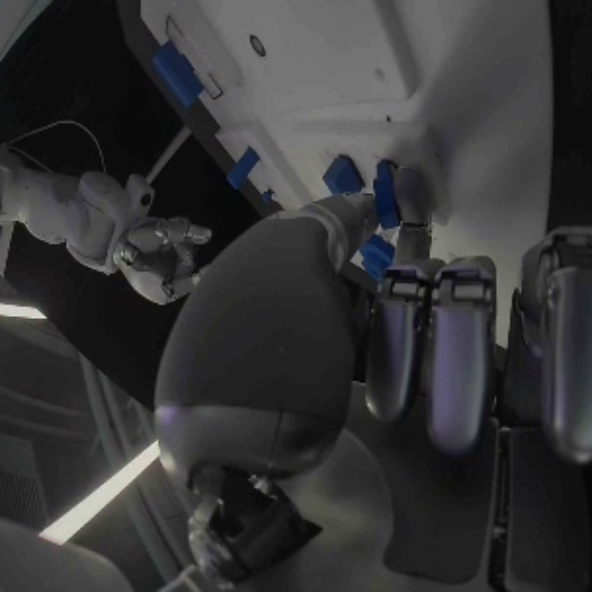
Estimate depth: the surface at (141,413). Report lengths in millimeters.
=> Maybe 1867 millimeters.
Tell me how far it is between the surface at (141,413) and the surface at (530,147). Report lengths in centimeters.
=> Somewhere around 233.8 centimeters.
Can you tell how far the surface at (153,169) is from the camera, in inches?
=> About 44.2 inches.
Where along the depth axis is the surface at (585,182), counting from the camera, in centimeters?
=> Maybe 5.4 centimeters.
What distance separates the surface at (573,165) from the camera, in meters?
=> 0.055 meters from the camera.
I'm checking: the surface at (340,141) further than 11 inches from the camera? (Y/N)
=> N
